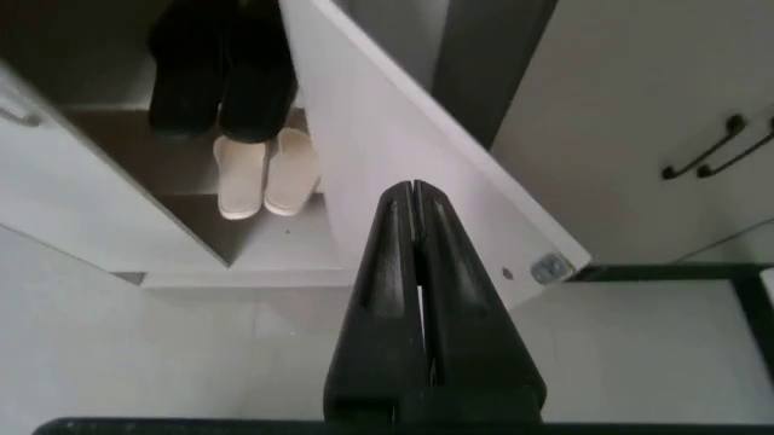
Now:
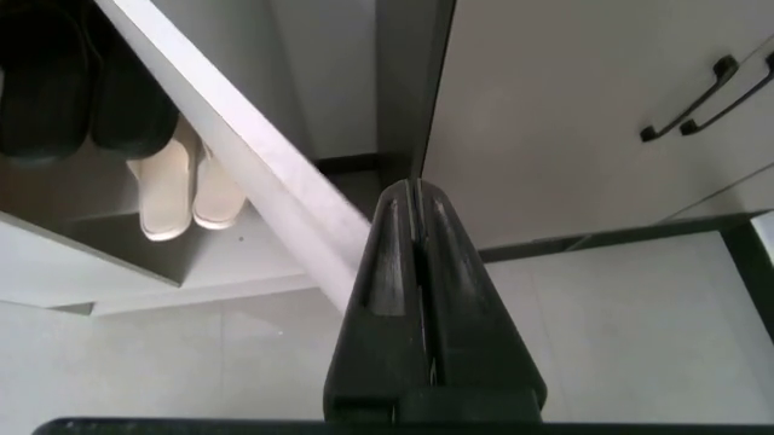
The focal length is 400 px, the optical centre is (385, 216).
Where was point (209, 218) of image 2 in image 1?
[278, 204]
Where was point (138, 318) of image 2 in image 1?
[181, 295]
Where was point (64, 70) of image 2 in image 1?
[203, 69]
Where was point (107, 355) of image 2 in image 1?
[149, 326]
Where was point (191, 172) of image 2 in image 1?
[264, 165]
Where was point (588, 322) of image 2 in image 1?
[597, 351]
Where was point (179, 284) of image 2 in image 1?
[228, 266]
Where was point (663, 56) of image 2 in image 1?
[684, 107]
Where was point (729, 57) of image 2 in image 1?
[740, 115]
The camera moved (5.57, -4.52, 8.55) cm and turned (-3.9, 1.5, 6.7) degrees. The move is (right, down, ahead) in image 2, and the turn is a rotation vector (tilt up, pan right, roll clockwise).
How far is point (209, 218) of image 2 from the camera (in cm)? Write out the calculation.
Same point in image 1: (278, 204)
Lens distortion: small
With the camera's turn undone = (278, 204) rotated by (3.9, -1.5, -6.7) degrees = (264, 190)
Shift in x = 264 - 209 = 55 px
Pixels from centre = 264 - 385 = -121 px
Depth = (focal length * move right - pixels from centre * move ahead) / shift = (400 * 5.57 - (-121) * 8.55) / 55 = (2228 - (-1034.55)) / 55 = 3262.55 / 55 = 59.3 cm
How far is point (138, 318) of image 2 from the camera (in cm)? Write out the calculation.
Same point in image 1: (181, 295)
Lens distortion: small
With the camera's turn undone = (181, 295) rotated by (3.9, -1.5, -6.7) degrees = (180, 292)
Shift in x = 180 - 138 = 42 px
Pixels from centre = 180 - 385 = -205 px
Depth = (focal length * move right - pixels from centre * move ahead) / shift = (400 * 5.57 - (-205) * 8.55) / 42 = (2228 - (-1752.75)) / 42 = 3980.75 / 42 = 94.8 cm
